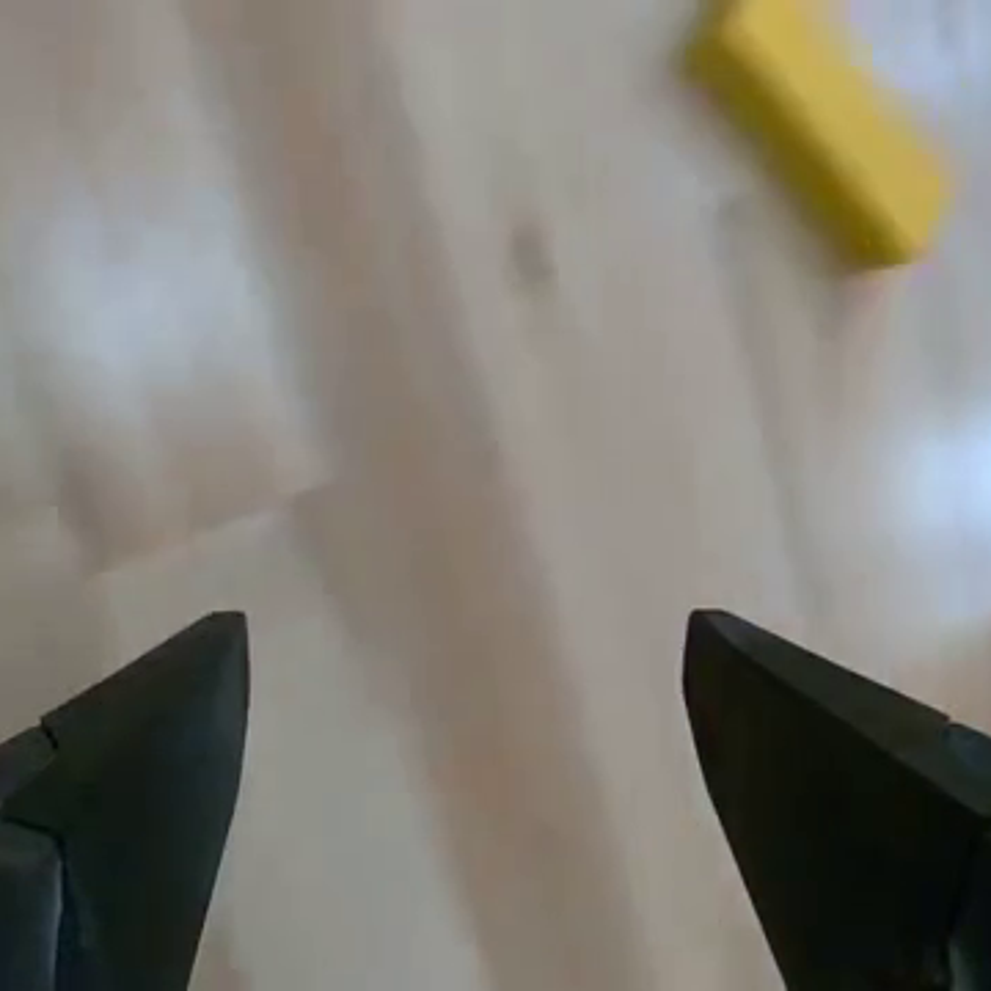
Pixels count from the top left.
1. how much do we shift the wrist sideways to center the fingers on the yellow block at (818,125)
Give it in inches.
3.5 in to the right
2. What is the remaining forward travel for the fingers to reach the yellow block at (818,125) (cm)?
12.1 cm
